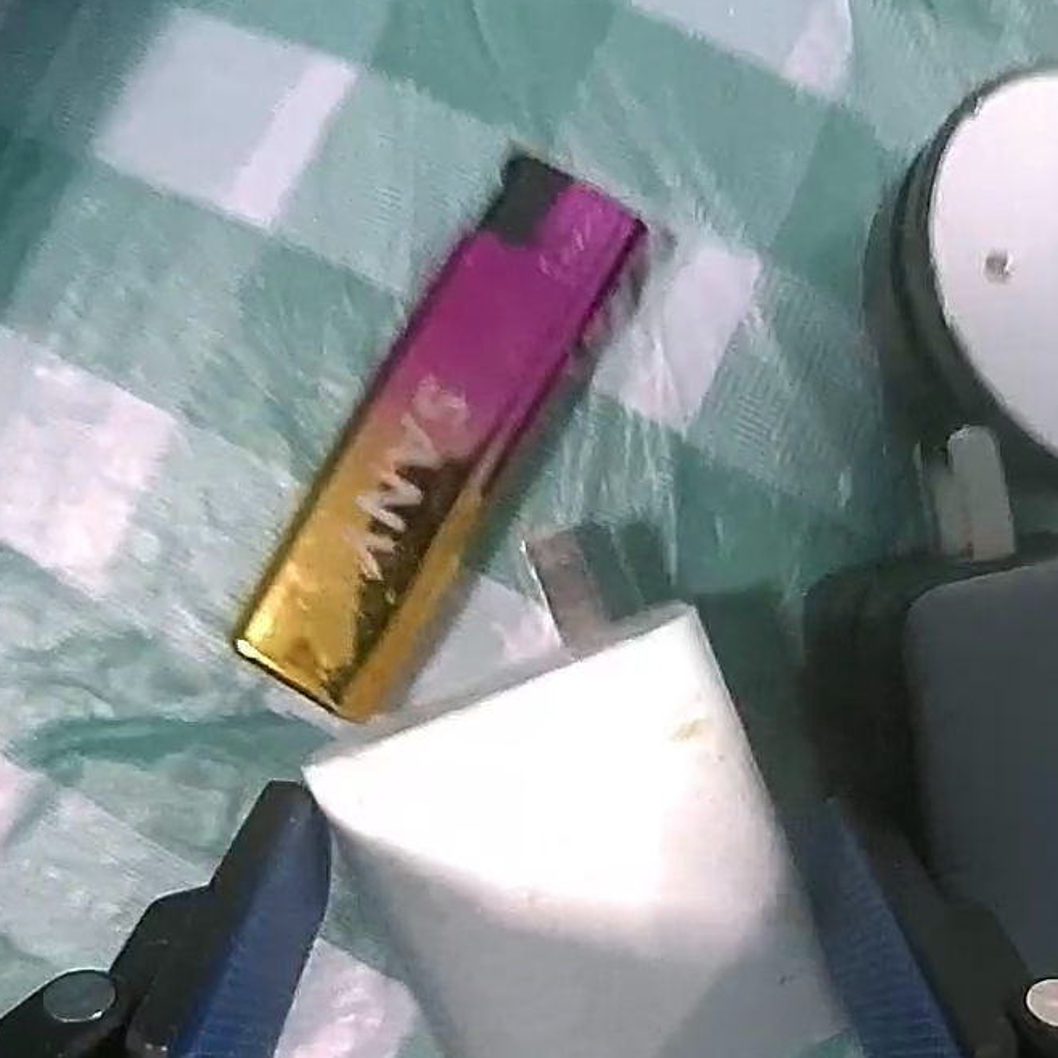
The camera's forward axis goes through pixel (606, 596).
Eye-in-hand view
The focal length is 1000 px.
**What is the position of the lighter in mm, measured from the camera along the axes x forward, y left, z up?**
128, 15, 16

